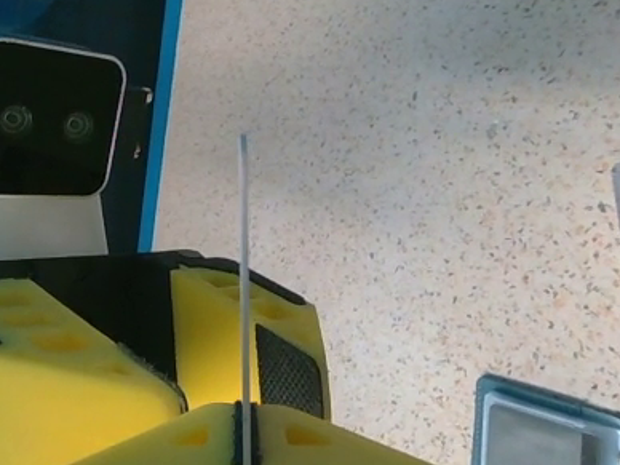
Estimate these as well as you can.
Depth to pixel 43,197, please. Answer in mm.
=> 177 mm
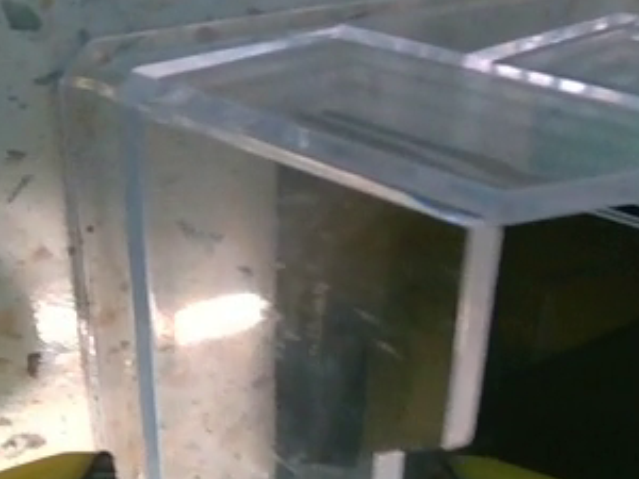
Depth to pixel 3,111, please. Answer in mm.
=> 84 mm
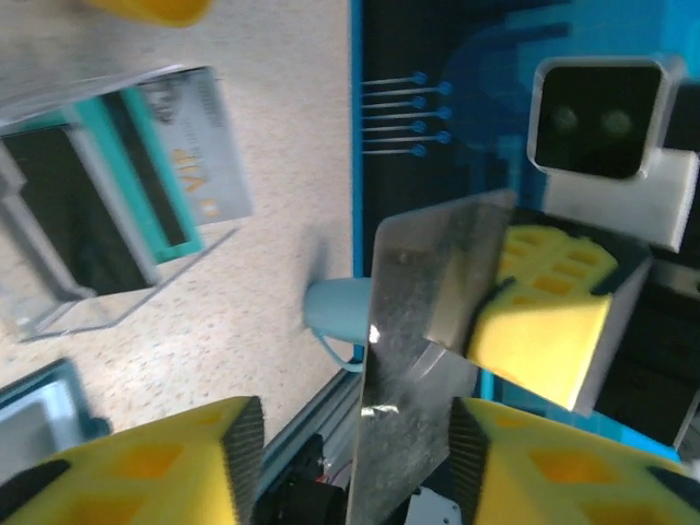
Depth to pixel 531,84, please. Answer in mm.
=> 612 mm
